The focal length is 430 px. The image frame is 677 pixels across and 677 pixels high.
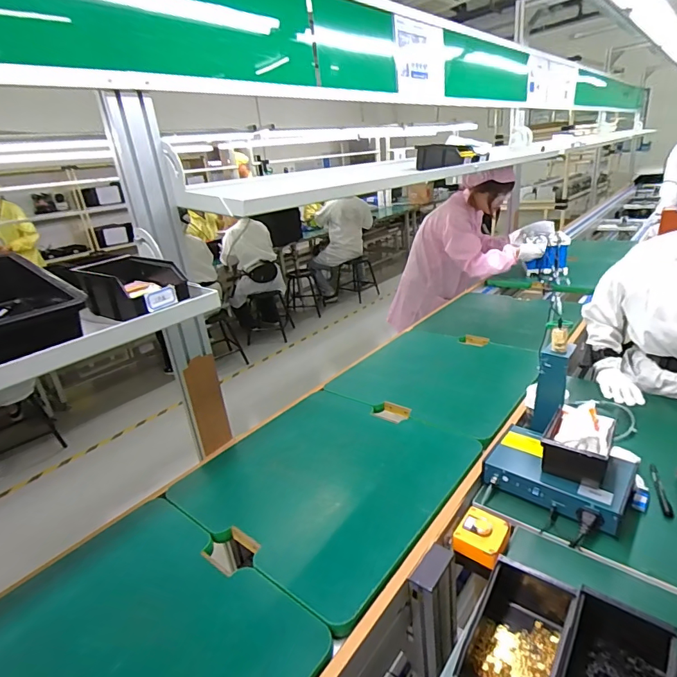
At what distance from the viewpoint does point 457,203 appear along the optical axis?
6.251 ft

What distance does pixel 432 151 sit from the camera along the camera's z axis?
1.317m

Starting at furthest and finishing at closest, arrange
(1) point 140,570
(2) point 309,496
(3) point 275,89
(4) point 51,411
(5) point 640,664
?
(4) point 51,411 → (3) point 275,89 → (2) point 309,496 → (1) point 140,570 → (5) point 640,664

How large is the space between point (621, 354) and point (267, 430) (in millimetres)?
965

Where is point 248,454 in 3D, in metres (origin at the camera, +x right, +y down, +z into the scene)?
(-0.203, 0.262, 0.965)

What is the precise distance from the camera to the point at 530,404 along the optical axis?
983 millimetres

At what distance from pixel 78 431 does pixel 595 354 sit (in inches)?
94.70

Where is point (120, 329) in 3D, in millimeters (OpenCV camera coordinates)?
(-300, -12, 586)

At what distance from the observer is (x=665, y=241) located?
981 mm

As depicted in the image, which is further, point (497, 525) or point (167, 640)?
point (497, 525)

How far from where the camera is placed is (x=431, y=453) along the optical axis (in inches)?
34.91

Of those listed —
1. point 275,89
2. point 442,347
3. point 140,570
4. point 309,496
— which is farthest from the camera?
point 442,347

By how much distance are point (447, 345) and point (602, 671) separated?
36.45 inches

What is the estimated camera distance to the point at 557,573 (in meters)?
0.672

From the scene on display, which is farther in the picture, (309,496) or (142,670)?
(309,496)

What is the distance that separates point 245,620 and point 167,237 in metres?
0.656

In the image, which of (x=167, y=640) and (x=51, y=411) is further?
(x=51, y=411)

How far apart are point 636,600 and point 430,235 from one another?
162.9 centimetres

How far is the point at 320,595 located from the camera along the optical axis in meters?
0.641

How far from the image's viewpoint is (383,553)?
0.687m

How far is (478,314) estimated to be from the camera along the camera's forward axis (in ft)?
5.573

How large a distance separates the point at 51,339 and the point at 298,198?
20.30 inches

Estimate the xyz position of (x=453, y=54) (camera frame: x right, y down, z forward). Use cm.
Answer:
(59.8, -147.4, 221.3)
